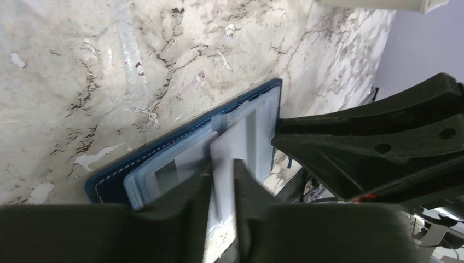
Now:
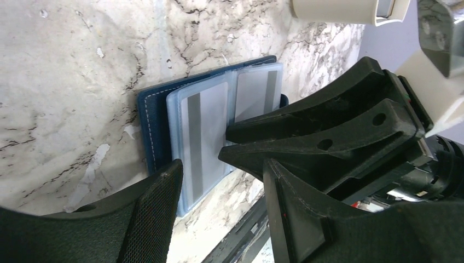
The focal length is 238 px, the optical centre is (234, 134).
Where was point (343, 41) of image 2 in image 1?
[371, 28]
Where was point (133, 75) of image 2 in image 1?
[82, 89]
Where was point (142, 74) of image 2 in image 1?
[97, 86]
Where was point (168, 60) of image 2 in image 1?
[138, 64]
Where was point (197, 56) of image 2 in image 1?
[183, 56]
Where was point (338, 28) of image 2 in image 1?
[367, 12]
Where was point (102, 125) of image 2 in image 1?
[36, 160]
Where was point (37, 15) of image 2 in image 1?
out of view
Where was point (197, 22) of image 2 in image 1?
[181, 10]
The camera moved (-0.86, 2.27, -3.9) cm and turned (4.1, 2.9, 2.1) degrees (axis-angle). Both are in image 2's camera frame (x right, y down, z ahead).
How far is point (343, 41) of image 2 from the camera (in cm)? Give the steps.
Match in image 1: (371, 28)
Lens distortion: small
With the camera's turn undone = (371, 28) rotated by (-4.1, -2.9, -2.1) degrees = (348, 46)
Shift in x = 348 - 343 = 5 px, too small to triangulate
Estimated depth ≈ 44.5 cm
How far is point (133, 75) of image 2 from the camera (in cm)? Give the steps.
Match in image 1: (82, 89)
Lens distortion: small
With the camera's turn undone = (82, 89) rotated by (-4.1, -2.9, -2.1) degrees = (65, 111)
Shift in x = 65 - 133 = -68 px
Pixels from centre = 65 - 234 = -169 px
Depth = (focal length * move right - pixels from centre * move ahead) / shift = (238 * (-0.86) - (-169) * (-3.9)) / (-68) = (-204.68 - 659.1) / (-68) = -863.78 / (-68) = 12.7 cm
